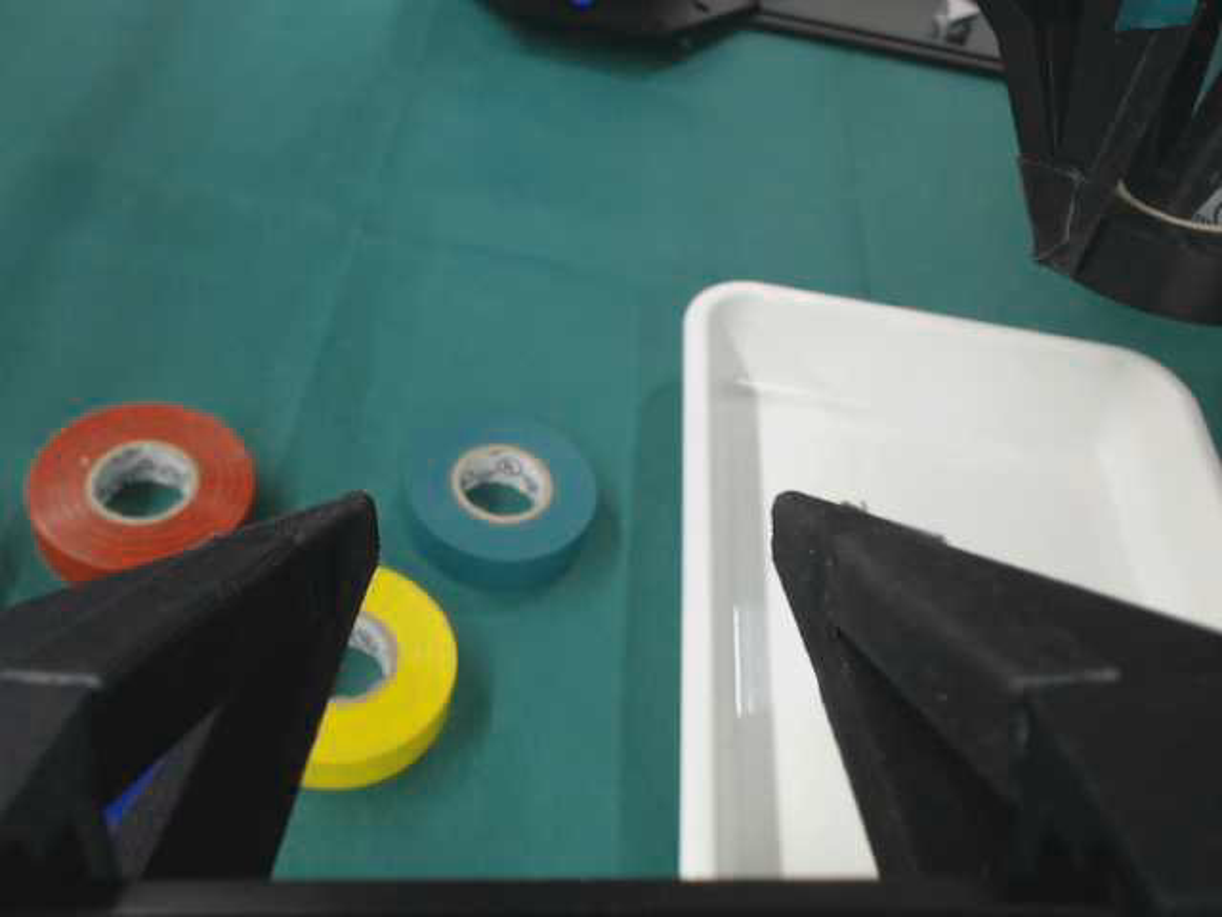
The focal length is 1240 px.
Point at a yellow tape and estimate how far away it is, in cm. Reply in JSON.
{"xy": [371, 734], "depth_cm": 37.4}
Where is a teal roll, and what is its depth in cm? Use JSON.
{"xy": [516, 543], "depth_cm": 43.2}
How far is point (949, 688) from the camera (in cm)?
9.8
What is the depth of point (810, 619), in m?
0.14
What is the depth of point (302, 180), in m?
0.56
